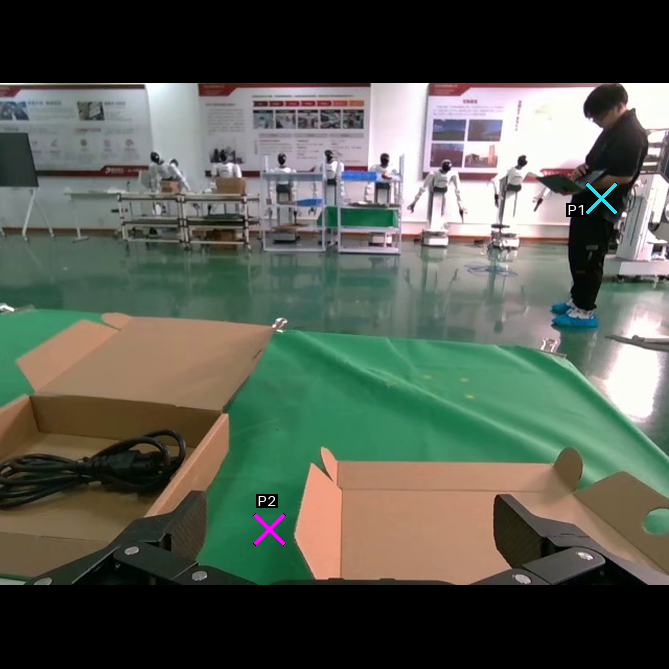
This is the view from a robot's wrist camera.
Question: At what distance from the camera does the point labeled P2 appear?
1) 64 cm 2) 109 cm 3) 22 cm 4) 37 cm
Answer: 4

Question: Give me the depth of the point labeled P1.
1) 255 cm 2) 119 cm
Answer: 1

